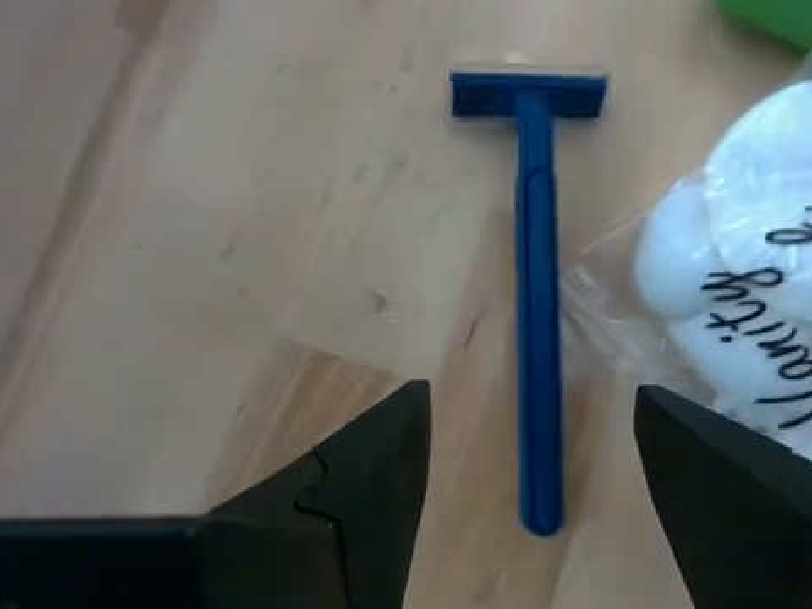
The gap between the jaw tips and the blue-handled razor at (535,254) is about four centimetres.
